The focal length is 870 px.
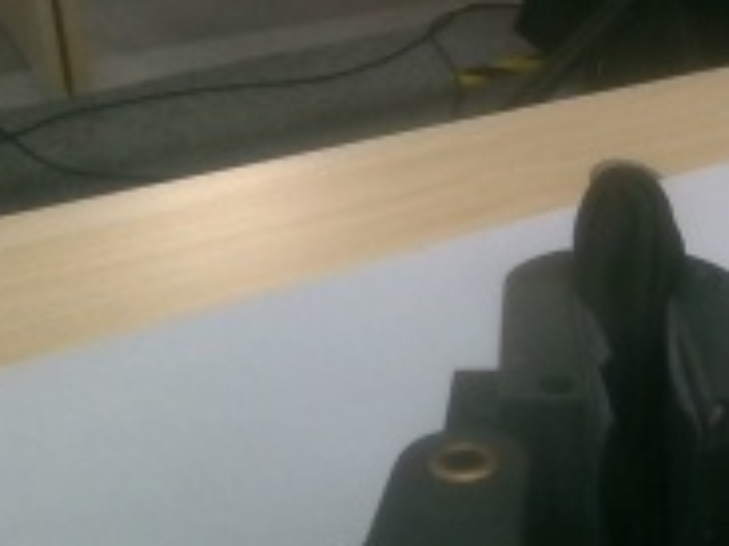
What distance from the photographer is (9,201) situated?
1346 mm

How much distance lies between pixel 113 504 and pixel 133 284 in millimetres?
118

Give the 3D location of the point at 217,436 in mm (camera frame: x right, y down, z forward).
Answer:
(-49, 57, 316)

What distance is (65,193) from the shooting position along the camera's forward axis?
4.505 ft

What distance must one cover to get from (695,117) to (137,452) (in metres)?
0.395

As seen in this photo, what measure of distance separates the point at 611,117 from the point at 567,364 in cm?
46.7

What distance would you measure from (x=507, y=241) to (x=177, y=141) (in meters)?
1.160

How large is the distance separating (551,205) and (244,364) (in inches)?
7.75

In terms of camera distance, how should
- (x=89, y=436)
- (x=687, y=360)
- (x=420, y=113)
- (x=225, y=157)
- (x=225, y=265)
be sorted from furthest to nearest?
1. (x=420, y=113)
2. (x=225, y=157)
3. (x=225, y=265)
4. (x=89, y=436)
5. (x=687, y=360)

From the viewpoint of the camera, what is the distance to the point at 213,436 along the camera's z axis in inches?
12.42

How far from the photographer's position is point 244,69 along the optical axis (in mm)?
1637

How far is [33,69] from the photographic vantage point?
1.560m

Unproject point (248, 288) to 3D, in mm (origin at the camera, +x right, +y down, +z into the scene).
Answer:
(-48, 7, 394)

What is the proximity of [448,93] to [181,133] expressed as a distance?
0.501m

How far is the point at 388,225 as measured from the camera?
43.1cm

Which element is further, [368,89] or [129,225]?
[368,89]

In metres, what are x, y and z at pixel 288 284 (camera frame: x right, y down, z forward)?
(-0.029, 0.005, 0.369)

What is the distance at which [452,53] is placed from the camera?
1.764 m

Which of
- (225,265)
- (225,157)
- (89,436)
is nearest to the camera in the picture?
(89,436)

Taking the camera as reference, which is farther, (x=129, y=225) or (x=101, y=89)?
(x=101, y=89)

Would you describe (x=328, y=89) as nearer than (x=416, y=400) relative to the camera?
No

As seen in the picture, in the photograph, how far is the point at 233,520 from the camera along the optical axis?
0.294 meters

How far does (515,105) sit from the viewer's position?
1512 mm
